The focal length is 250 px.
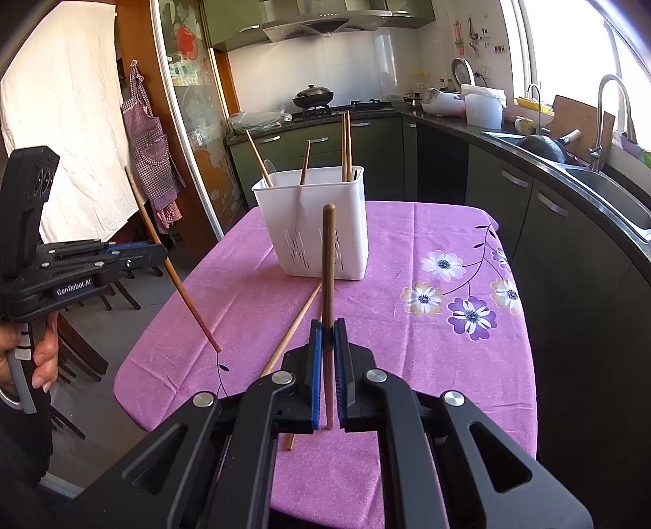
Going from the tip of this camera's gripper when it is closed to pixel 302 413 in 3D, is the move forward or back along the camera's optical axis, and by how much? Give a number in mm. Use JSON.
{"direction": "back", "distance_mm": 61}

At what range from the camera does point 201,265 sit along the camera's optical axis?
19.23 inches

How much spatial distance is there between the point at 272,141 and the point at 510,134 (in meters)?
1.504

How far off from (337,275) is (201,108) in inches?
61.54

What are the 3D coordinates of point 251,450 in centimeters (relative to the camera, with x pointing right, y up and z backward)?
(-1.8, -4.6, -4.9)

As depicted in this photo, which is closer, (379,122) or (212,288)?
(212,288)

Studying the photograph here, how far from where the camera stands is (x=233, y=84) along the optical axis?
66.25 inches

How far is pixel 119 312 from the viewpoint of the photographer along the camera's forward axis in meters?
1.532

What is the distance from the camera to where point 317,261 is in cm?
37.0

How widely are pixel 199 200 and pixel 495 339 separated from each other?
1.458 m

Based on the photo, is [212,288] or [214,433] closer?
[214,433]

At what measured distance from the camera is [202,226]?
1.400 m

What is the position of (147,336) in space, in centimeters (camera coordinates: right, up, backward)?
(-31.0, -12.0, -35.0)

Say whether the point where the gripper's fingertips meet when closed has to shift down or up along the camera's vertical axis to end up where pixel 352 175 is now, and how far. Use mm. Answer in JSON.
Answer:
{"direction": "up", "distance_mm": 160}

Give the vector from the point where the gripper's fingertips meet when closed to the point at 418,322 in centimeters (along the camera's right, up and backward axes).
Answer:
(12.0, -3.2, -17.1)

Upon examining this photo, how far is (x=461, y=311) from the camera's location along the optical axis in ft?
0.977

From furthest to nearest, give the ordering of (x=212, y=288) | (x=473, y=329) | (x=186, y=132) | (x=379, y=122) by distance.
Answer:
(x=379, y=122) > (x=186, y=132) > (x=212, y=288) > (x=473, y=329)

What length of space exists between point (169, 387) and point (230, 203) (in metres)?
1.575

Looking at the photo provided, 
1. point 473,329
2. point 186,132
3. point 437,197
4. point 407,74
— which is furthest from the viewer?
point 407,74

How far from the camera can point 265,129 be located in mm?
1590

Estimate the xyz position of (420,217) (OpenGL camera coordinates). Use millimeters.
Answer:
(200, 105, -484)

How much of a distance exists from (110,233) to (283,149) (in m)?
1.276

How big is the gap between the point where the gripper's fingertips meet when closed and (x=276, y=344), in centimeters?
20.3

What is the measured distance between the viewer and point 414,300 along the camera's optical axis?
32.8cm

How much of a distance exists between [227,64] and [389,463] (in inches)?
98.42

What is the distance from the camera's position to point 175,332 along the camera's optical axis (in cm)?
35.1

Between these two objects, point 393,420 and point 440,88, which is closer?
point 393,420
